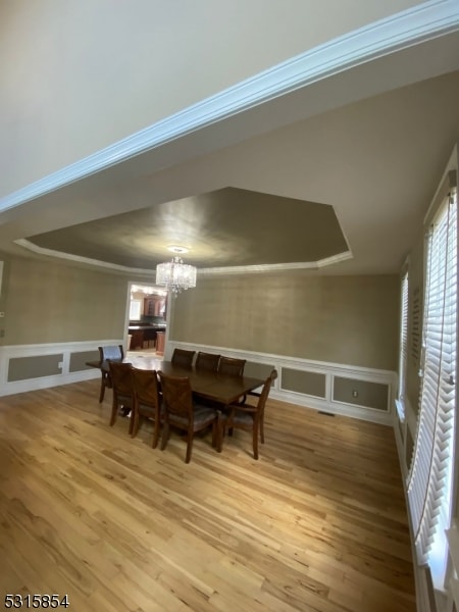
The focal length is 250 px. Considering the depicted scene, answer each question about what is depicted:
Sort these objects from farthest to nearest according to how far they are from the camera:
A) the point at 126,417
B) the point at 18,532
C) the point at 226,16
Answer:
the point at 126,417
the point at 18,532
the point at 226,16

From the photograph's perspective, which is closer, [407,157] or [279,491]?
[407,157]

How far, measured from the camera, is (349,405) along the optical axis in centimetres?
404

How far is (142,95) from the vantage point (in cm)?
113

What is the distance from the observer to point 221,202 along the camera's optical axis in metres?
2.07

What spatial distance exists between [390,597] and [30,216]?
359 cm

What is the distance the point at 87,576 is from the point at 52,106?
283 cm

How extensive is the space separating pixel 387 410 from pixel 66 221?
15.4 feet

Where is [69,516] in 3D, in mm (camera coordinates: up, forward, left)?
(-1524, 1827, 1155)

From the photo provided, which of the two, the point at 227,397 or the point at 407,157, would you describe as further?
the point at 227,397

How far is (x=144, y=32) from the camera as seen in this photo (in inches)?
46.1

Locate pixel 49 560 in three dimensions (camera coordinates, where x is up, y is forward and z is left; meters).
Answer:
(-1.52, 1.51, 1.07)

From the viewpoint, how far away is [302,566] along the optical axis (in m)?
1.57

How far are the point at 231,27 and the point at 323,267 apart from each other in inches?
127

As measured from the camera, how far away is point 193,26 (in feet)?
3.29

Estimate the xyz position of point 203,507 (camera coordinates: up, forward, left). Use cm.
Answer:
(-159, 199, 21)

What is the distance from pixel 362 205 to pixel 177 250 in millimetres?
2547

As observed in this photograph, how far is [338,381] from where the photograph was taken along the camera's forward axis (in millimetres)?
4156

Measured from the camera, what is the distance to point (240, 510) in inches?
78.3

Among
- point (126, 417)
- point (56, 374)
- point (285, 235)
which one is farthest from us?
point (56, 374)

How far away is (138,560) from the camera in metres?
1.54

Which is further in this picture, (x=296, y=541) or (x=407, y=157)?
(x=296, y=541)

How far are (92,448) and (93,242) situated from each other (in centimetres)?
259
